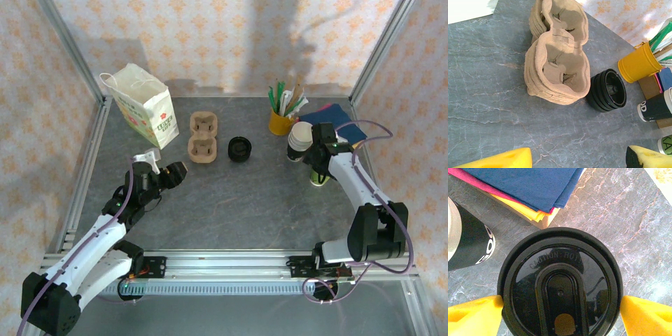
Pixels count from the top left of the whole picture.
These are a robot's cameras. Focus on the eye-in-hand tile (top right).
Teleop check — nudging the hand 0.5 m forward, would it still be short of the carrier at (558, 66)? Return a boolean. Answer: false
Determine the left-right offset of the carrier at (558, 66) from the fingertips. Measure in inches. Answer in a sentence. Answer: The lateral move that lines the hand up with the carrier at (558, 66) is 1.5 in left.
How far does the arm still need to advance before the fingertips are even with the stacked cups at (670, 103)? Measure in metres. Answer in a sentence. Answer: Along where the gripper points, the separation between its tips and the stacked cups at (670, 103) is 0.311 m.
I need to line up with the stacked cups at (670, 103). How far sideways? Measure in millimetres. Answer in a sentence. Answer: The left/right gap between the gripper fingers and the stacked cups at (670, 103) measures 247 mm right.
